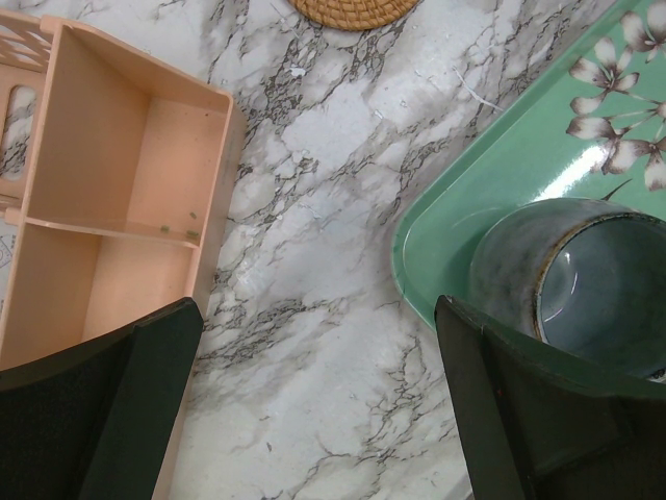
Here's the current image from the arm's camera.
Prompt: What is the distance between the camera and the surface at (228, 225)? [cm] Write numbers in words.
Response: twenty-six centimetres

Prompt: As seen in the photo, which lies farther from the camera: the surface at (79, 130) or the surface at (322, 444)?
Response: the surface at (322, 444)

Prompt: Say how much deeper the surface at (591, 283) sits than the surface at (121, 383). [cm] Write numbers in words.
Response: fifteen centimetres

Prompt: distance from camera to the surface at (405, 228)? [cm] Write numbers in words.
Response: twenty-five centimetres

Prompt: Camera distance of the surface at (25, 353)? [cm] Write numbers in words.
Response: nineteen centimetres

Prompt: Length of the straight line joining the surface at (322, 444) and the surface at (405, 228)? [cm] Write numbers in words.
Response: fifteen centimetres

